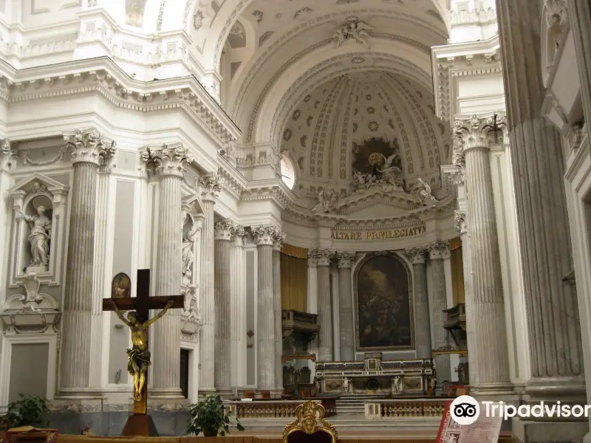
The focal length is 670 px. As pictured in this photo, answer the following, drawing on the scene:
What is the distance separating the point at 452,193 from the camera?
28891mm

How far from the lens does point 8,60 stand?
18.0 m

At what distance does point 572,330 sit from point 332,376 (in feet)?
64.8

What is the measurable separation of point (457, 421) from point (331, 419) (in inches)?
566

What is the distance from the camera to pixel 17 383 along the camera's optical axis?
53.6 ft

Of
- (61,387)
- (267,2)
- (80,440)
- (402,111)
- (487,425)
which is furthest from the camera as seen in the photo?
(402,111)

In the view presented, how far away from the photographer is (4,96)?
1735cm

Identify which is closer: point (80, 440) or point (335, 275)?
point (80, 440)

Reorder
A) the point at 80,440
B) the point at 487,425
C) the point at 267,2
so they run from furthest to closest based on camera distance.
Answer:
the point at 267,2, the point at 80,440, the point at 487,425

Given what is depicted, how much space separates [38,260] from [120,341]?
303cm

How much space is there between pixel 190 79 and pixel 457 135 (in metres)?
7.27

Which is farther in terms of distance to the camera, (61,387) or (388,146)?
(388,146)

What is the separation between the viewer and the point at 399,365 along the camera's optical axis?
25214mm

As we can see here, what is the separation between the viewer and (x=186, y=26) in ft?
63.7

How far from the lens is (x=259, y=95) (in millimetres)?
27150

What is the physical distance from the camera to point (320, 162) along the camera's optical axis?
108ft

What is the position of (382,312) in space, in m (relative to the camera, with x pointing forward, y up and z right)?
(31.66, -4.33, 4.12)

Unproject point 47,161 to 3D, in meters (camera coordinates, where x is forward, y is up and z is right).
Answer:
(17.54, 1.60, -6.58)

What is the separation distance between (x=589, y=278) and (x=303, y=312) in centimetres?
2408

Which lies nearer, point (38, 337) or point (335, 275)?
point (38, 337)

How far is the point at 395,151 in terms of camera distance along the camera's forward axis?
33125mm

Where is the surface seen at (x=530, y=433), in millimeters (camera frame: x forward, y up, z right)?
(5984, -1899, 2103)

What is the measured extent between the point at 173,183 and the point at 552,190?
1300cm
